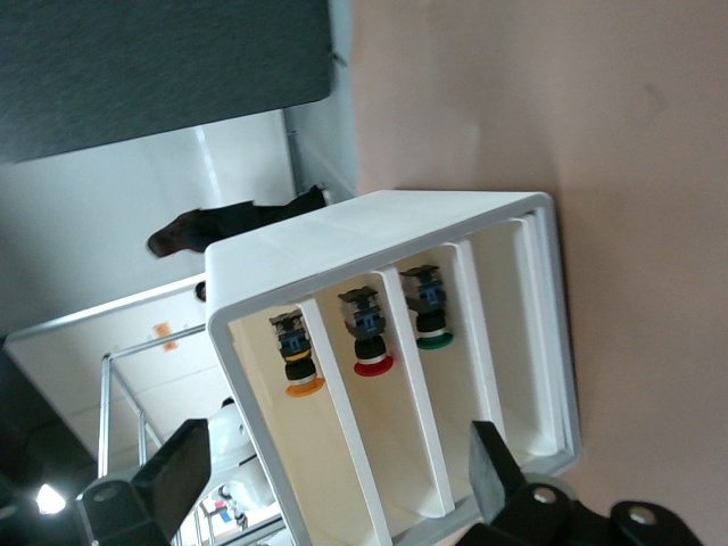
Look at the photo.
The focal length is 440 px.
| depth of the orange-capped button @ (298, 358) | 40.9 centimetres |
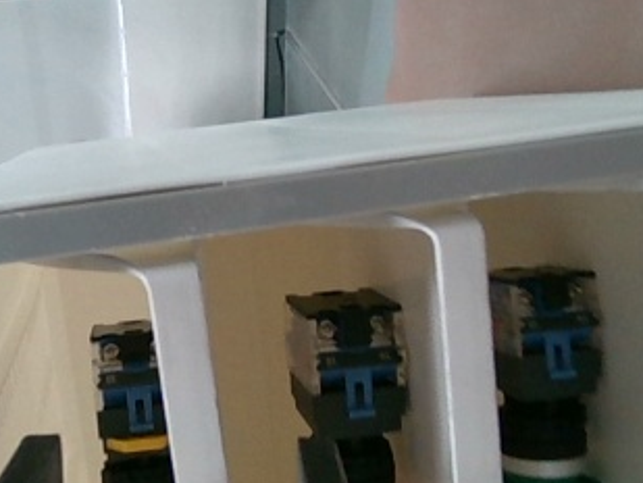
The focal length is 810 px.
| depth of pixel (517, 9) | 47.3 centimetres |
